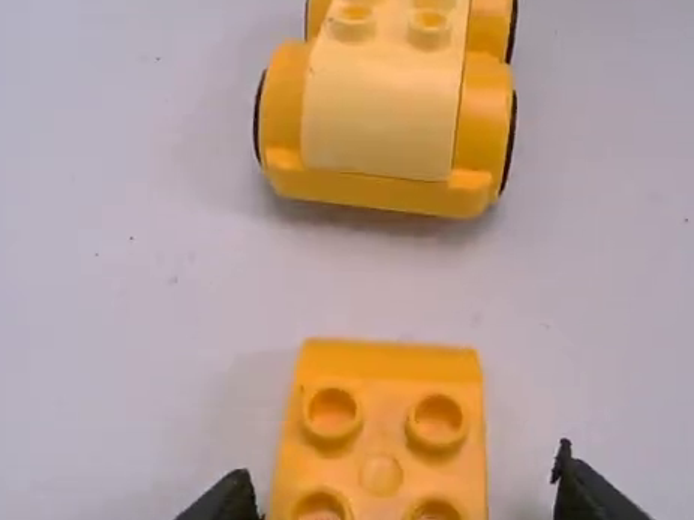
Of the spot at pixel (669, 384) and the spot at pixel (95, 195), nearest the camera position is the spot at pixel (669, 384).
From the viewpoint of this photo, the spot at pixel (663, 191) is 152mm away.
The photo places the spot at pixel (185, 408) at a depth of 116mm.
Comparing the spot at pixel (173, 502) with the spot at pixel (604, 66), the object at greater depth is the spot at pixel (604, 66).
From the look of it, the spot at pixel (622, 267) is 136mm from the camera.
